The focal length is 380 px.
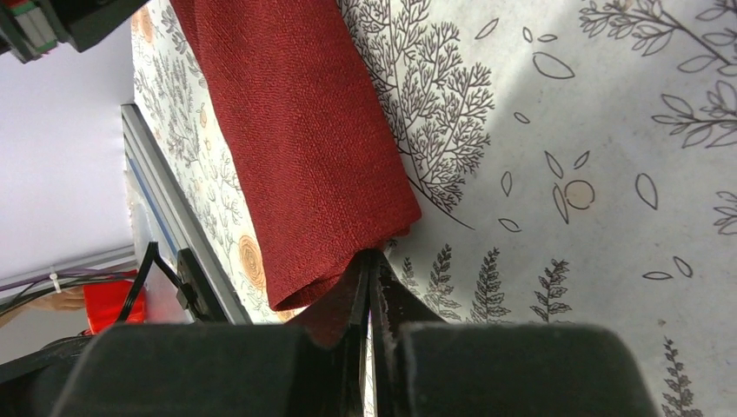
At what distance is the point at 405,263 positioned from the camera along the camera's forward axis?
14.6 centimetres

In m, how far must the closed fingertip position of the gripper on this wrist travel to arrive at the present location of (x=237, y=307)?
0.209

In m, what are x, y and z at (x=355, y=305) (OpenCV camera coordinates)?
(-0.004, 0.022, 0.090)

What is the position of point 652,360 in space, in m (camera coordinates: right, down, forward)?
(0.068, 0.036, 0.090)

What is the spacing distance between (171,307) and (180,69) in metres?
0.307

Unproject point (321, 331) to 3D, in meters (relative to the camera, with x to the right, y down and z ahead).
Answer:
(-0.010, 0.023, 0.073)

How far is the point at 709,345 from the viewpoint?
0.265 ft

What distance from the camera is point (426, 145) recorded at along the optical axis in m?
0.124

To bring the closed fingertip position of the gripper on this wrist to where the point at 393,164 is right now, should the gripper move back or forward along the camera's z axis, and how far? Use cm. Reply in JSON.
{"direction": "back", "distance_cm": 2.4}

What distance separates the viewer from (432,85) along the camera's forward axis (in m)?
0.117

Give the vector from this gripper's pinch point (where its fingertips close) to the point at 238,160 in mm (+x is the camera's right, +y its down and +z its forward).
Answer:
(-60, -42, 22)

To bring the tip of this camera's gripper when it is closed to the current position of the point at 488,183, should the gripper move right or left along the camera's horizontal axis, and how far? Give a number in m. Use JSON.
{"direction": "right", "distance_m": 0.035}

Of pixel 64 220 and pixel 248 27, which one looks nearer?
pixel 248 27

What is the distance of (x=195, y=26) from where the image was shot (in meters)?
0.179

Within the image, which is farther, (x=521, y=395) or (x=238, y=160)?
(x=238, y=160)

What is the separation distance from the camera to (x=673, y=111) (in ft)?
0.249

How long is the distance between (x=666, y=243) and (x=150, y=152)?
0.452m

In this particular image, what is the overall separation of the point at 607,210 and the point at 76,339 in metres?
0.359

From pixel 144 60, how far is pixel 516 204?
1.185ft

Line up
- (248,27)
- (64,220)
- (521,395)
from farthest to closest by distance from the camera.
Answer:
(64,220), (248,27), (521,395)

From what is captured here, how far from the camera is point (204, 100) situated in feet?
0.830

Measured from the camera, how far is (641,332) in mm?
90

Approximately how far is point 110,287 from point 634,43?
70.9 cm

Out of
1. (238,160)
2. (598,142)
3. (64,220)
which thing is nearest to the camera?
(598,142)

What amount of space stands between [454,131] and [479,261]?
4.2 centimetres

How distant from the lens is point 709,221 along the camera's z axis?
76 mm

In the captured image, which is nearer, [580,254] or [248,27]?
[580,254]
